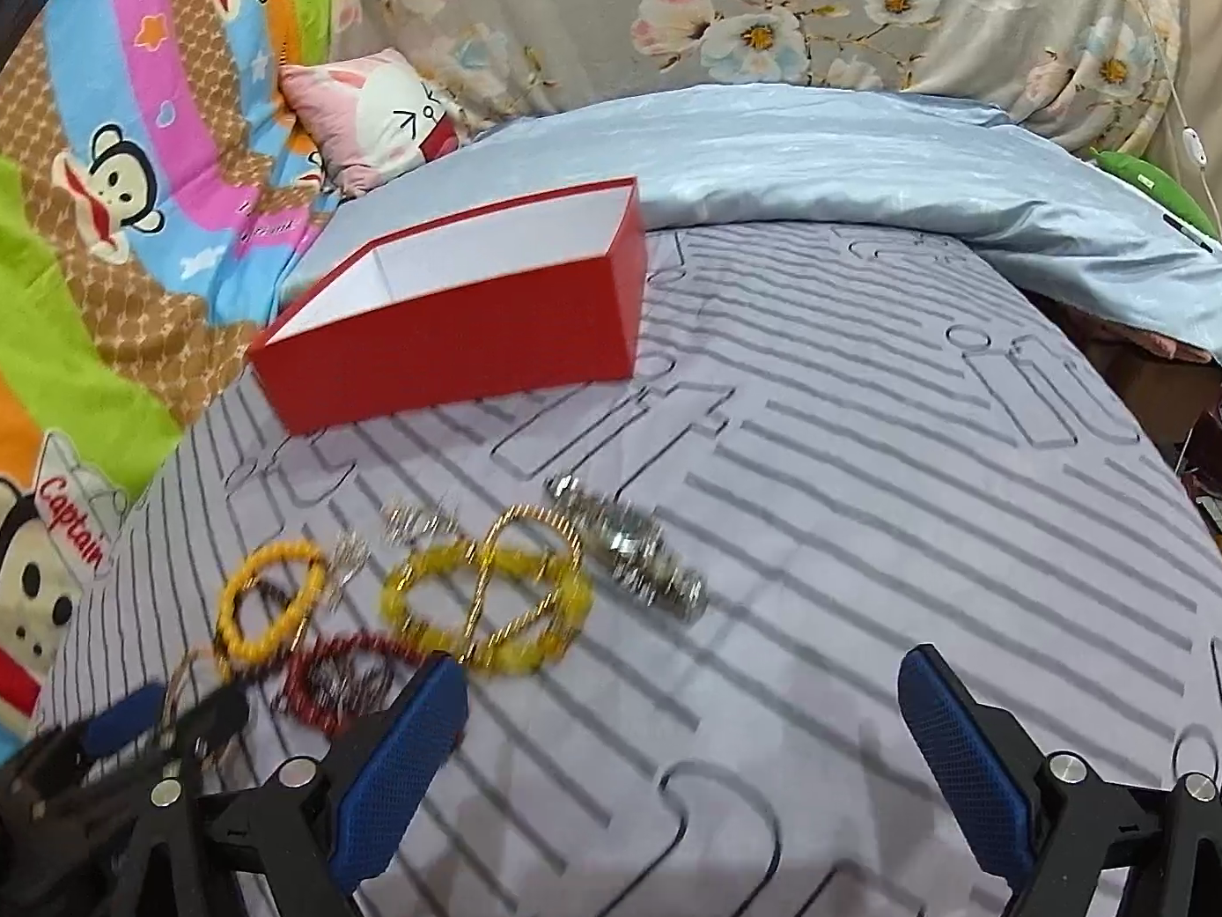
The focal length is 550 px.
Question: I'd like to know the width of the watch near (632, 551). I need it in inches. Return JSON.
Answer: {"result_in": 1.0}

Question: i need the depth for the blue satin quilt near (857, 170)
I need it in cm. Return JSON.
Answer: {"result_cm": 43.8}

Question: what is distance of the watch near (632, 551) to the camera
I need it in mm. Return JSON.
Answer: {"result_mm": 188}

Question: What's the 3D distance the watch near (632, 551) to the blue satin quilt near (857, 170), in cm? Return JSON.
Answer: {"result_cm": 46.2}

